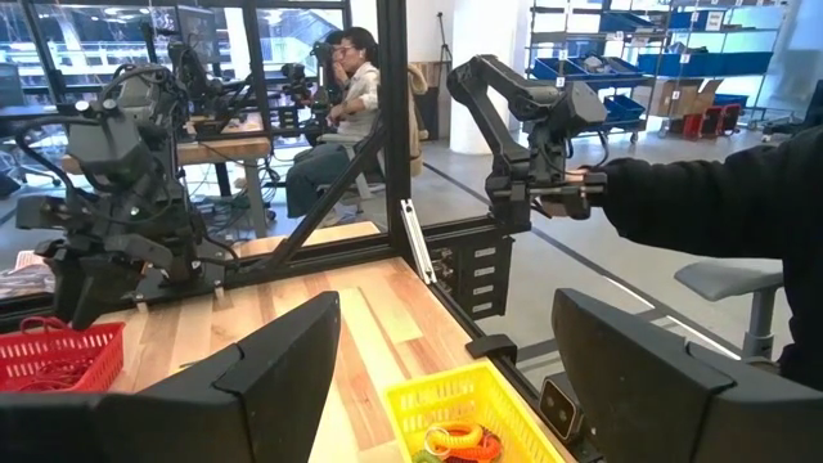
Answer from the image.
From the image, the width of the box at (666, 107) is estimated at 394 mm.
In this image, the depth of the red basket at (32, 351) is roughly 479 mm.
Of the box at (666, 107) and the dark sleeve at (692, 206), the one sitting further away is the box.
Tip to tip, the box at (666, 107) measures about 916 mm.
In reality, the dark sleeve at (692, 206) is 117 mm wide.
